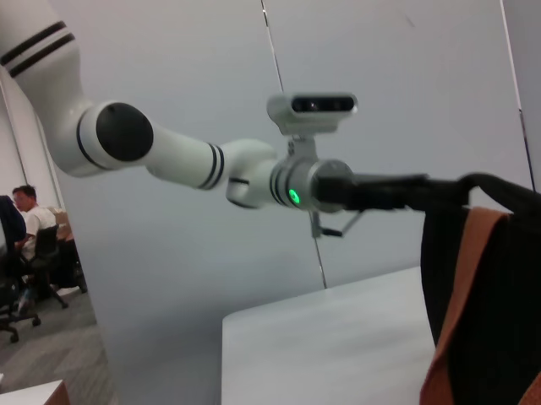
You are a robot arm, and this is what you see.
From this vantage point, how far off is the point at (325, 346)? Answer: 65.2 centimetres from the camera.
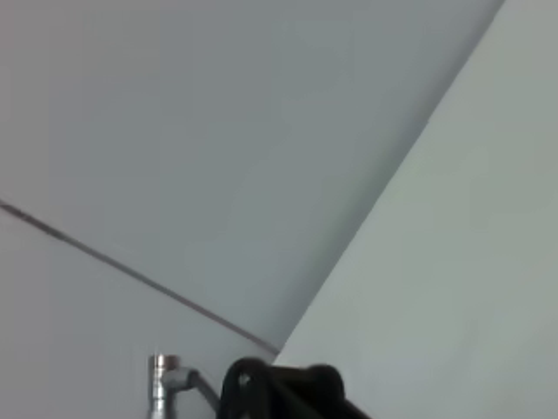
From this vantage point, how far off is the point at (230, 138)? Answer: 71.9 centimetres from the camera.
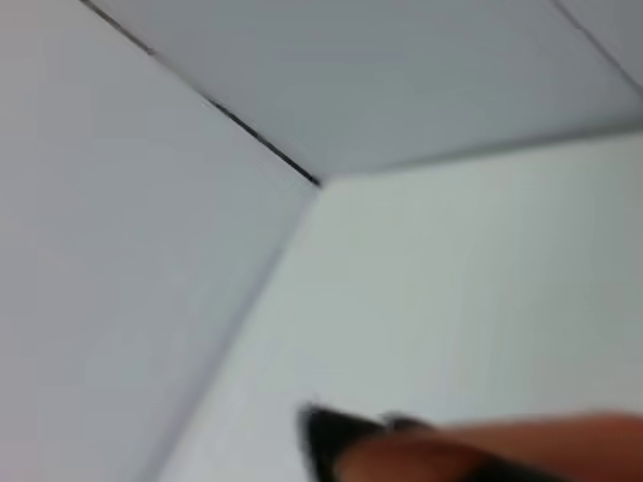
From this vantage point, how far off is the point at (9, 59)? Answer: 84.6 centimetres from the camera.
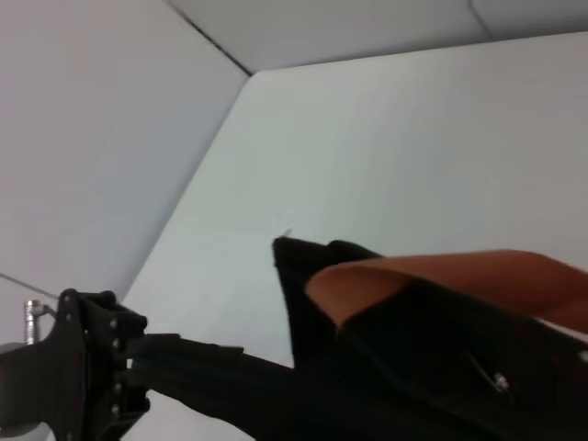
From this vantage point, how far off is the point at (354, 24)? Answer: 60.0 centimetres from the camera.
